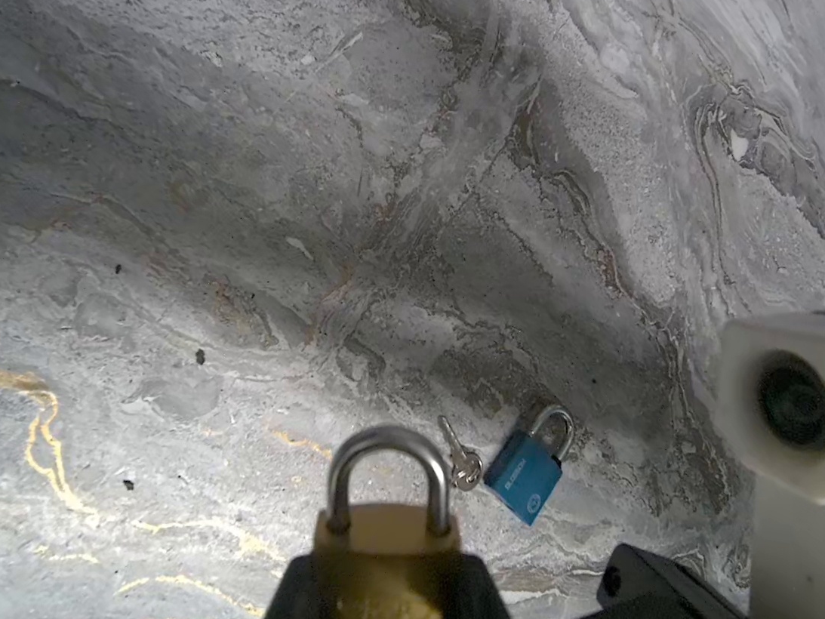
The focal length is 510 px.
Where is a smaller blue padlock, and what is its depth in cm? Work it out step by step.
Location: (525, 470)
Opposite edges: (505, 503), (564, 408)
Span in the image = √((564 - 505)² + (503 - 408)²) = 112 px
Physical span ≈ 6.4 cm
Depth = focal length · physical span / span in the image = 510 · 6.4 / 112 = 29.1 cm
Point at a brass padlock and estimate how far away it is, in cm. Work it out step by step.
Location: (384, 549)
Opposite edges: (314, 535), (461, 558)
Span in the image = √((461 - 314)² + (558 - 535)²) = 149 px
Physical span ≈ 2.5 cm
Depth = focal length · physical span / span in the image = 510 · 2.5 / 149 = 8.6 cm
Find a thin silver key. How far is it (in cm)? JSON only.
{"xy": [465, 458], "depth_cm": 27.4}
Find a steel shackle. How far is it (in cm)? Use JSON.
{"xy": [439, 499], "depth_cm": 9.0}
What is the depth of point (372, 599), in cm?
7.9
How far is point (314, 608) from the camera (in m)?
0.078
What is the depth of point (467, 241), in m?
0.269
